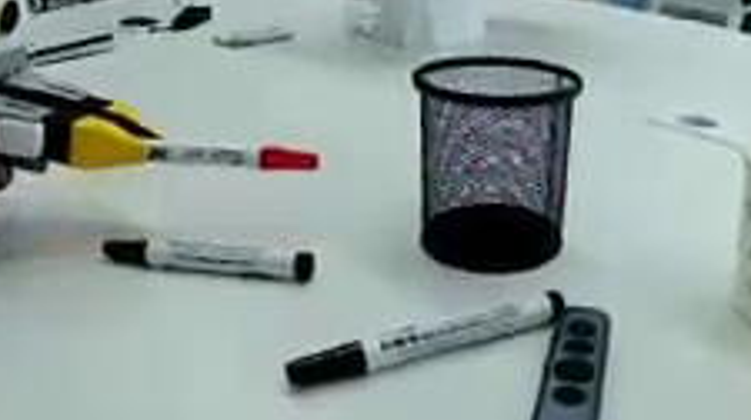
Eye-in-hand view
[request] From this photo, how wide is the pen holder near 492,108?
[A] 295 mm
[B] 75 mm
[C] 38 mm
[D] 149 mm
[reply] B
